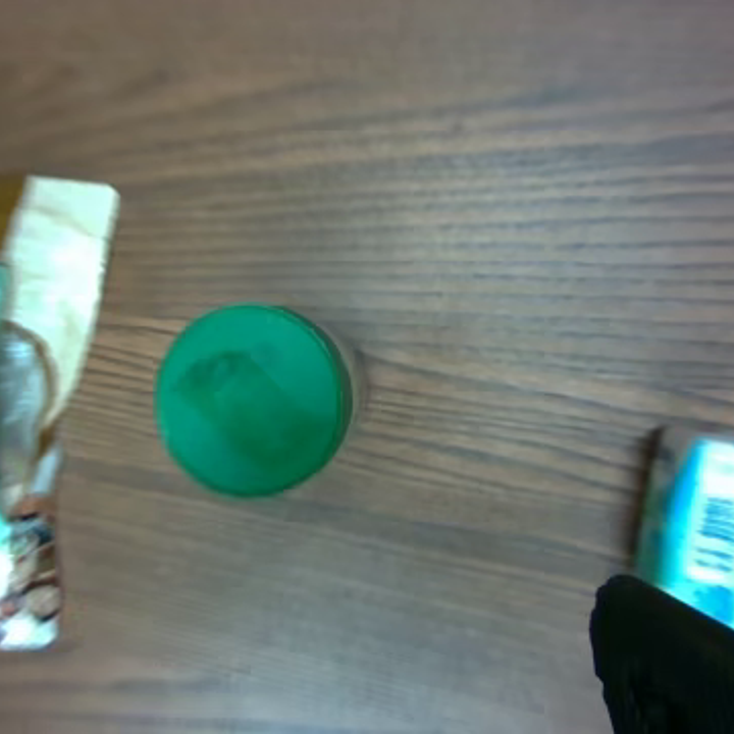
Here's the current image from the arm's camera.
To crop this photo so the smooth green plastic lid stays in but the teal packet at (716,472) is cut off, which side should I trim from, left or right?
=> Right.
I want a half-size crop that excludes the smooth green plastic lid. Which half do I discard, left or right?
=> Left.
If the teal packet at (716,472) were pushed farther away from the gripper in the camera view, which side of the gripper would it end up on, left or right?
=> Right.
